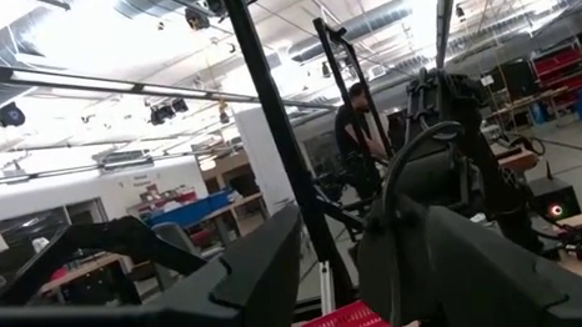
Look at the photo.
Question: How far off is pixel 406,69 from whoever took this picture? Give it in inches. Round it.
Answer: Approximately 203 inches.

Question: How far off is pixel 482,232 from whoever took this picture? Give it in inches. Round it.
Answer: Approximately 3 inches.

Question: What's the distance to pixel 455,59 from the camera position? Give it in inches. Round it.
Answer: Approximately 202 inches.

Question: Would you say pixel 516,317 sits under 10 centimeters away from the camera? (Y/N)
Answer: Y.

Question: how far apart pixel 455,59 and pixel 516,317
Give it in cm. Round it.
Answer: Approximately 568 centimeters.

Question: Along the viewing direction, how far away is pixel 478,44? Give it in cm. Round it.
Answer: Approximately 505 centimeters.

